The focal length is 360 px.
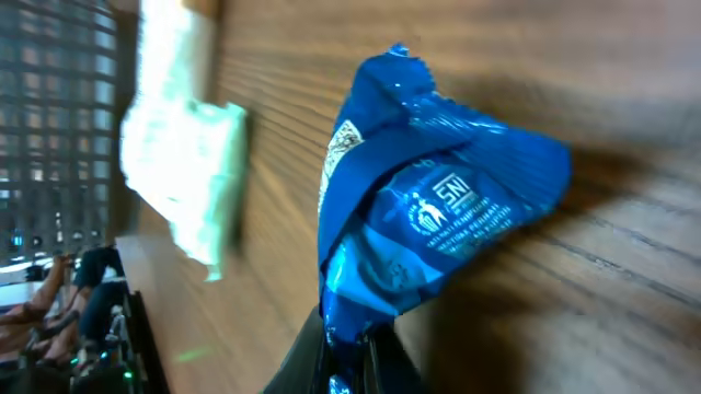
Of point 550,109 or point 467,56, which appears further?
point 467,56

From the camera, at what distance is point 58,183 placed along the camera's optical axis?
454 mm

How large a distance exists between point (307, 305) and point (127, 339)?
0.409 metres

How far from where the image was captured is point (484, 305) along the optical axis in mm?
123

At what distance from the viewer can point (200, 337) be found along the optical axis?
34.3 centimetres

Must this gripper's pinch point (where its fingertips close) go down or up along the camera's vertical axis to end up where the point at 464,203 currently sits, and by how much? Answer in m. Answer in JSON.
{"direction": "up", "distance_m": 0.033}

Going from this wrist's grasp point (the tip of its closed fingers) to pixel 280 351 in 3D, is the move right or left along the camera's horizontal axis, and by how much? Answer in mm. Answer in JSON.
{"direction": "left", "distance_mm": 43}

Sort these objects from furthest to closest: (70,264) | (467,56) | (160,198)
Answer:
(70,264) → (160,198) → (467,56)

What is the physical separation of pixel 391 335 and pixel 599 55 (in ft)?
0.306

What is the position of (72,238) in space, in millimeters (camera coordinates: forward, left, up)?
(503, 392, -61)

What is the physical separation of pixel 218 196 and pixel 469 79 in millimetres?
187

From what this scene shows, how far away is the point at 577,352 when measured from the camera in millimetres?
102

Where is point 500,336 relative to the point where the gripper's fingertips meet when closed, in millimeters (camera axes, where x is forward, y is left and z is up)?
(25, -52, -13)

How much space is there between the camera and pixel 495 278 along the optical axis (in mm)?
120

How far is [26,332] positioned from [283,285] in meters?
2.225

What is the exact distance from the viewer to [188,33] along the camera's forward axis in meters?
0.269

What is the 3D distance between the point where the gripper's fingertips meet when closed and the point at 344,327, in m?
0.019

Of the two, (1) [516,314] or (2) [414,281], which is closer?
(2) [414,281]

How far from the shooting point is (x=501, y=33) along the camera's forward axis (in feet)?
0.384

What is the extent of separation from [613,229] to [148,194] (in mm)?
352

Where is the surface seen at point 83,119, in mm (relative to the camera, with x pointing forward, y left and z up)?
(437, 327, 94)

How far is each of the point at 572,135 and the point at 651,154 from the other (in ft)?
0.062

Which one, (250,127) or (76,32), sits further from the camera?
(76,32)

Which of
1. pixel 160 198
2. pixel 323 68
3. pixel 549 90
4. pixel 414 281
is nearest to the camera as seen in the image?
pixel 414 281

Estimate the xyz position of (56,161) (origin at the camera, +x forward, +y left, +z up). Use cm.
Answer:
(44.0, 36.3, 4.3)

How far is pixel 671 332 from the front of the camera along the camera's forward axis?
8.7 centimetres

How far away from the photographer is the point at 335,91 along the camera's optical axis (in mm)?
182
